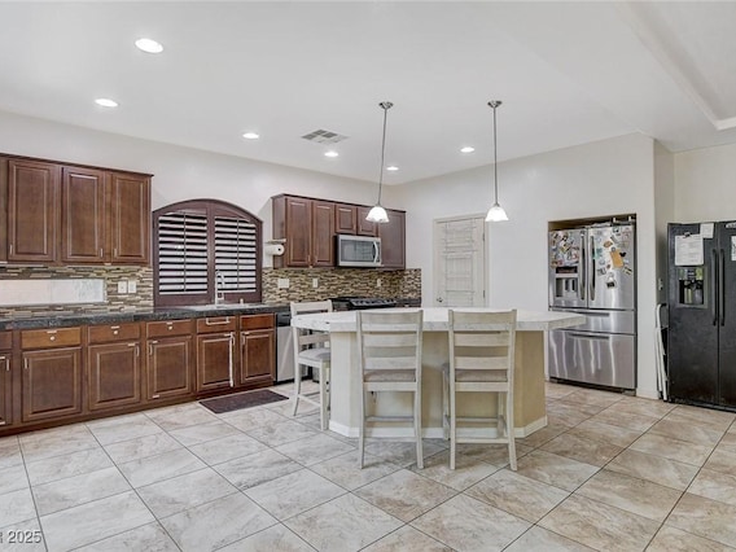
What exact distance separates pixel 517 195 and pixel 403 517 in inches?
167

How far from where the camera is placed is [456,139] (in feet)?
15.9

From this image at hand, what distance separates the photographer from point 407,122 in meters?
4.34

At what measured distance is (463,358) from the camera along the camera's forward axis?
2947 mm

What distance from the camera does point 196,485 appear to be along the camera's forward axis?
112 inches

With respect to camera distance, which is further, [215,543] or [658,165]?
[658,165]

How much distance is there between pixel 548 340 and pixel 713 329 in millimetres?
1565

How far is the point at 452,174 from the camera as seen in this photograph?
20.8 ft

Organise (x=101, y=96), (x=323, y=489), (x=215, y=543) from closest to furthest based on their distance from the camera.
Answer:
(x=215, y=543) → (x=323, y=489) → (x=101, y=96)

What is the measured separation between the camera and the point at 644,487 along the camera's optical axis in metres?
2.68

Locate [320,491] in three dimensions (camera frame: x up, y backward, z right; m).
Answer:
(-1.27, -2.71, -0.28)

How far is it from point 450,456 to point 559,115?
3094 mm

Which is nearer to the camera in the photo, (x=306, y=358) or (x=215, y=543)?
(x=215, y=543)

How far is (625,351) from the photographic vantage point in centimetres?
466

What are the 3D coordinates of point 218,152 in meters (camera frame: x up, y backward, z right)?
(1.43, -5.37, -1.72)

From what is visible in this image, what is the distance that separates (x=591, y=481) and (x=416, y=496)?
1099 millimetres

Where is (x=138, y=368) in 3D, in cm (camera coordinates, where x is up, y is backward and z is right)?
(-85, -430, -211)

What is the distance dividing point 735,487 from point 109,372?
4.73 metres

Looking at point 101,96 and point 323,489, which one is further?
point 101,96

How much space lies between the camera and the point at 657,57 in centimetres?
284

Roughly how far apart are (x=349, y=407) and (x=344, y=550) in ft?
4.71

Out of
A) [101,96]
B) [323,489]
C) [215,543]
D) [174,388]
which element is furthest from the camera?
[174,388]

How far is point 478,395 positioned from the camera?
11.2 feet
